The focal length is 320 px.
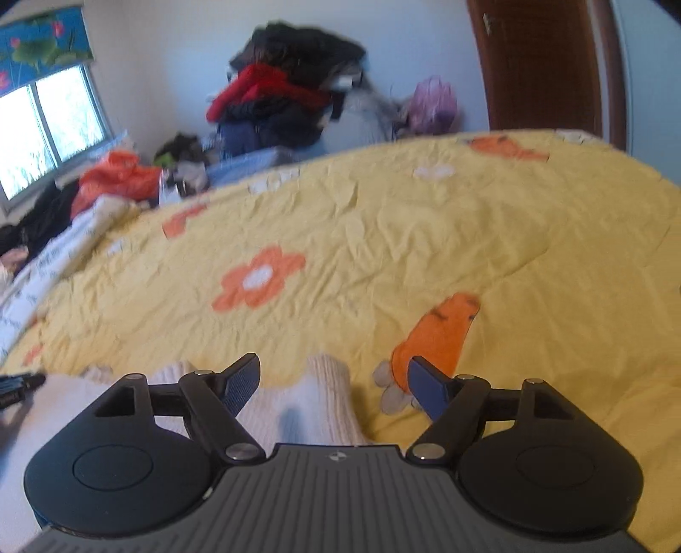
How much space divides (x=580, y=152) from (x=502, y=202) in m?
0.233

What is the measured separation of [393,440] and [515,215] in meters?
0.238

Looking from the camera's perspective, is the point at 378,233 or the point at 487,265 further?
the point at 378,233

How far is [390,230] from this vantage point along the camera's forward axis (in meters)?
0.308

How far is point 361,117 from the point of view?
4.979ft

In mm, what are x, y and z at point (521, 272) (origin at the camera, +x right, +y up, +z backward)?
(139, 9, -209)

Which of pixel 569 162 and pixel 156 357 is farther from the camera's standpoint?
pixel 569 162

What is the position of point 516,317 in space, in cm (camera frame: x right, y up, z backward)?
(11.6, -2.1, -17.8)

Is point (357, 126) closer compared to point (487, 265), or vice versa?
point (487, 265)

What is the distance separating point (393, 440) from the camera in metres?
0.147

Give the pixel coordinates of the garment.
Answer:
(324, 383)

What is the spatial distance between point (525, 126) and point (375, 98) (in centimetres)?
104.9

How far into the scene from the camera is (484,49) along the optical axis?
4.630ft

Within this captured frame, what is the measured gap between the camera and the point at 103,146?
1759 mm

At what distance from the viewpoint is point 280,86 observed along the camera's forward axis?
4.457 feet

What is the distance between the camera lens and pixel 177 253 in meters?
0.421

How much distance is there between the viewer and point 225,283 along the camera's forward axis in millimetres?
320

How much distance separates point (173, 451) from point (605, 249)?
30.5cm
